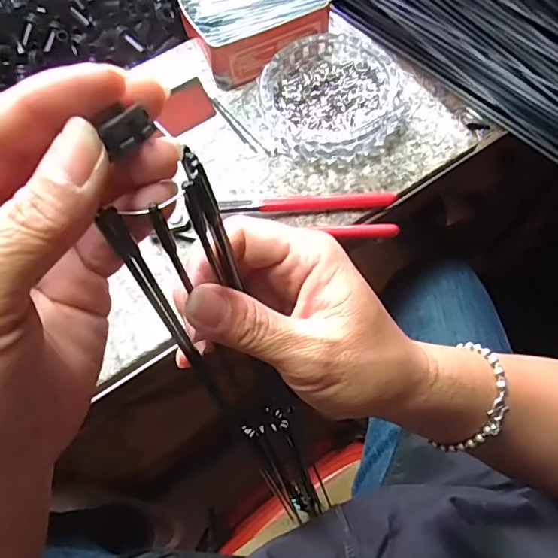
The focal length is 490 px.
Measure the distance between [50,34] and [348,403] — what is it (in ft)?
1.58

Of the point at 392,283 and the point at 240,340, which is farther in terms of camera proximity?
the point at 392,283

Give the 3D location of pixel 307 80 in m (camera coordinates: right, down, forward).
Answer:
(0.025, -0.180, 0.439)

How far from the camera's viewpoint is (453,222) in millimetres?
1082

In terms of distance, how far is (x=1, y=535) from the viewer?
14.6 centimetres

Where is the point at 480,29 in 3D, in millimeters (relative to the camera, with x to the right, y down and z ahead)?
(194, -240, 468)

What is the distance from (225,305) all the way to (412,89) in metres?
0.36

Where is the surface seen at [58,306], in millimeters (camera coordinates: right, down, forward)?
(-72, 9, 158)

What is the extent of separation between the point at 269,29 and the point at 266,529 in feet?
1.76

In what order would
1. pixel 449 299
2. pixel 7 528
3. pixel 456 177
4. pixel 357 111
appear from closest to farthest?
pixel 7 528
pixel 357 111
pixel 449 299
pixel 456 177

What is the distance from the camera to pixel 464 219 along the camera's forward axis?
1063mm

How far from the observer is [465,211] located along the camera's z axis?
1.05m

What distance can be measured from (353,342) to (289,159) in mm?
267

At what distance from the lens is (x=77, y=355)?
160mm

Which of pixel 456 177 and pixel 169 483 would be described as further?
pixel 456 177

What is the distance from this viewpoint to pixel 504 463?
26.9 centimetres

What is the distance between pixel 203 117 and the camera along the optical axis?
447 mm

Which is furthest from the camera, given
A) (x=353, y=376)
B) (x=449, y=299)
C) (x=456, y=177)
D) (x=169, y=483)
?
(x=456, y=177)

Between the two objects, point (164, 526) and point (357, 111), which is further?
point (164, 526)

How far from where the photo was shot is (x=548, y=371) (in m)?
0.26

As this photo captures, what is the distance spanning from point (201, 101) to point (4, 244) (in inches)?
14.33

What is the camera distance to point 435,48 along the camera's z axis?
18.73 inches

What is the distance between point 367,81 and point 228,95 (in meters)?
0.13
